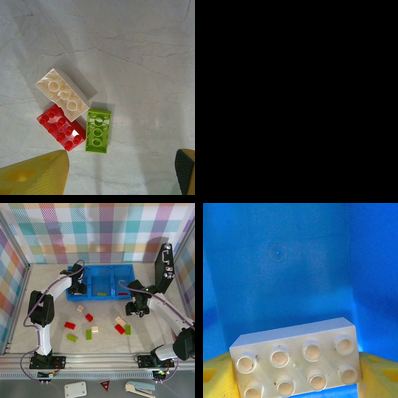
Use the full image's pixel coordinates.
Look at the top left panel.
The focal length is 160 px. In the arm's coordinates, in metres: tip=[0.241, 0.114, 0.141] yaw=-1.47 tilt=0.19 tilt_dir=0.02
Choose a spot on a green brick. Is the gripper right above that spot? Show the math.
Green brick: at (98, 130)
Where the gripper would land: (119, 98)
Gap right in the picture ≈ -0.031 m
Gap up in the picture ≈ -0.045 m
Picture right, in the arm's axes = (cos(yaw), sin(yaw)) = (cos(-1.47), sin(-1.47)) = (0.101, -0.995)
Picture up, in the arm's axes = (-sin(yaw), cos(yaw)) = (0.995, 0.101)
Move = gap right × picture right + gap up × picture up = -0.031 × (0.101, -0.995) + (-0.045) × (0.995, 0.101) = (-0.048, 0.026) m
Target = tip + move = (0.241, 0.114) + (-0.048, 0.026) = (0.193, 0.140) m
Length of the move = √((-0.048)² + 0.026²) = 0.055 m
Lined up (within 0.02 m)? 0.055 ≥ 0.02, so no
